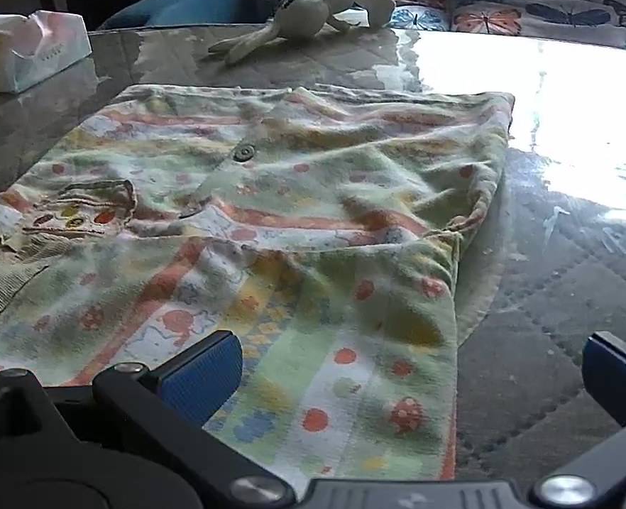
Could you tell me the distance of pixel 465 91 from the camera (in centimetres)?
38.9

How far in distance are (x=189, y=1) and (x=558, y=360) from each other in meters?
1.54

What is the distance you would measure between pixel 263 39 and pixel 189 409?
45.8 centimetres

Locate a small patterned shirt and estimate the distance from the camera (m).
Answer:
[242, 215], 0.284 m

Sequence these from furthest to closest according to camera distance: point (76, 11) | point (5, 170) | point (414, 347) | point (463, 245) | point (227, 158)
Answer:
point (76, 11)
point (5, 170)
point (227, 158)
point (463, 245)
point (414, 347)

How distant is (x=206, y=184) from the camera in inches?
12.13

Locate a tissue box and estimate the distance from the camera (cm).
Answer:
[35, 45], 51.8 cm

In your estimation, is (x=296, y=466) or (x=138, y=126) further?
(x=138, y=126)

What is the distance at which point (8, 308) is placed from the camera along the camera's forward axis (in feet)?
0.71

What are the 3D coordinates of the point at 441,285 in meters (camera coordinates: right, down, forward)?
(0.050, 0.012, 0.204)

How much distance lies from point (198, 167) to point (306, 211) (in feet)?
0.31

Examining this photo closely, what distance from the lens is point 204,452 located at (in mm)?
73

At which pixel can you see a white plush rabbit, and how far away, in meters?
(312, 11), 0.508 meters

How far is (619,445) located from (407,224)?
7.69 inches

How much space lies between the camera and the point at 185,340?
197 millimetres

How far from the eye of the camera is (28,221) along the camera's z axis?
30.1cm

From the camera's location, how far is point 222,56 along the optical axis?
511mm

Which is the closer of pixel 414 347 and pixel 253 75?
pixel 414 347

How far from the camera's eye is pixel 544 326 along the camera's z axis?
200 mm

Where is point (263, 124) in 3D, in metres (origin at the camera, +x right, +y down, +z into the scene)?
(-0.035, -0.088, 0.355)
